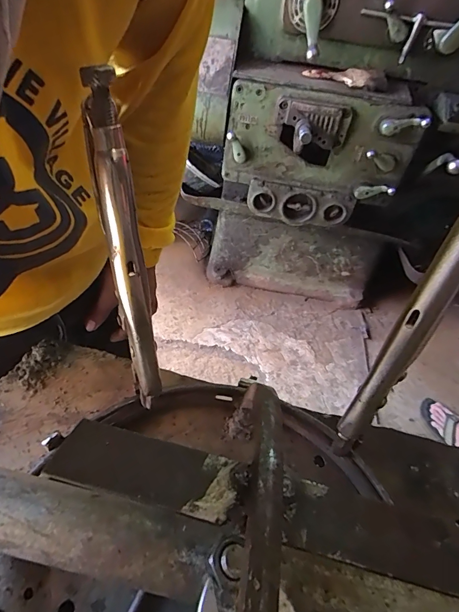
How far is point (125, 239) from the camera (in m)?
0.173
